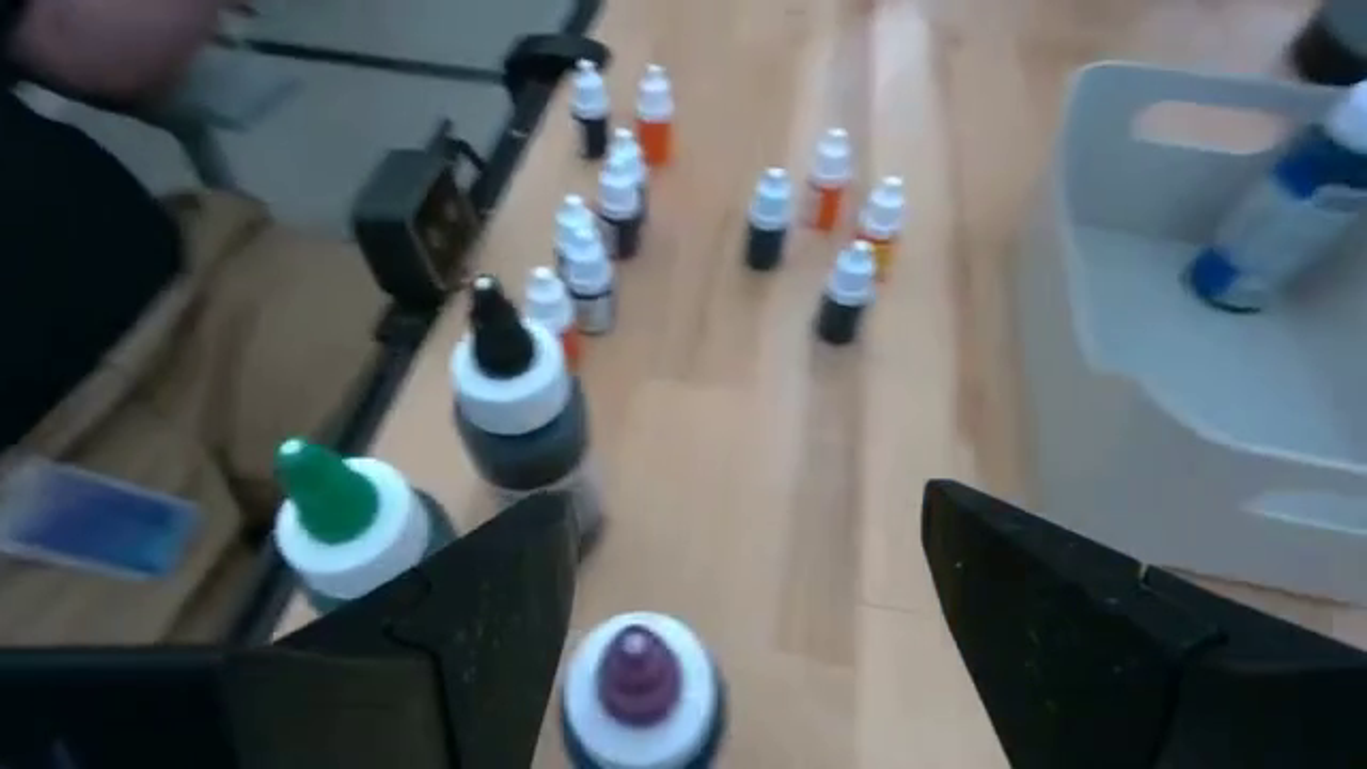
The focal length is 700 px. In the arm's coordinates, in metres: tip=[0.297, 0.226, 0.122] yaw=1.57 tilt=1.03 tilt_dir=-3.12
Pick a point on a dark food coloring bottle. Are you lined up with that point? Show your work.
Dark food coloring bottle: pixel (520, 396)
Where the gripper would land, going straight down: (736, 714)
Offset right in the image ≈ -0.051 m
Offset up in the image ≈ 0.047 m
Image right, in the arm's axes = (cos(yaw), sin(yaw)) = (cos(1.57), sin(1.57)) = (0.001, 1.000)
Image up, in the arm's axes = (-sin(yaw), cos(yaw)) = (-1.000, 0.001)
Move = offset right × image right + offset up × image up = -0.051 × (0.001, 1.000) + 0.047 × (-1.000, 0.001) = (-0.047, -0.051) m
Target = tip + move = (0.297, 0.226) + (-0.047, -0.051) = (0.250, 0.175) m
Length of the move = √((-0.047)² + (-0.051)²) = 0.069 m
Lined up (within 0.02 m)? 0.069 ≥ 0.02, so no
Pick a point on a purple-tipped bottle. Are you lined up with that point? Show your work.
Purple-tipped bottle: pixel (643, 693)
Where the gripper would land, going straight down: (736, 714)
Offset right in the image ≈ -0.018 m
Offset up in the image ≈ -0.022 m, ignoring height (the point only appears above the landing spot because of the viewpoint)
Image right, in the arm's axes = (cos(yaw), sin(yaw)) = (cos(1.57), sin(1.57)) = (0.001, 1.000)
Image up, in the arm's axes = (-sin(yaw), cos(yaw)) = (-1.000, 0.001)
Move = offset right × image right + offset up × image up = -0.018 × (0.001, 1.000) + (-0.022) × (-1.000, 0.001) = (0.022, -0.018) m
Target = tip + move = (0.297, 0.226) + (0.022, -0.018) = (0.319, 0.208) m
Length of the move = √(0.022² + (-0.018)²) = 0.028 m
Lined up (within 0.02 m)? 0.028 ≥ 0.02, so no
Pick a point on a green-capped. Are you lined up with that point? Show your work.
Green-capped: pixel (334, 494)
Where the gripper would land, going straight down: (736, 714)
Offset right in the image ≈ -0.079 m
Offset up in the image ≈ 0.012 m
Image right, in the arm's axes = (cos(yaw), sin(yaw)) = (cos(1.57), sin(1.57)) = (0.001, 1.000)
Image up, in the arm's axes = (-sin(yaw), cos(yaw)) = (-1.000, 0.001)
Move = offset right × image right + offset up × image up = -0.079 × (0.001, 1.000) + 0.012 × (-1.000, 0.001) = (-0.012, -0.079) m
Target = tip + move = (0.297, 0.226) + (-0.012, -0.079) = (0.285, 0.147) m
Length of the move = √((-0.012)² + (-0.079)²) = 0.080 m
Lined up (within 0.02 m)? 0.080 ≥ 0.02, so no
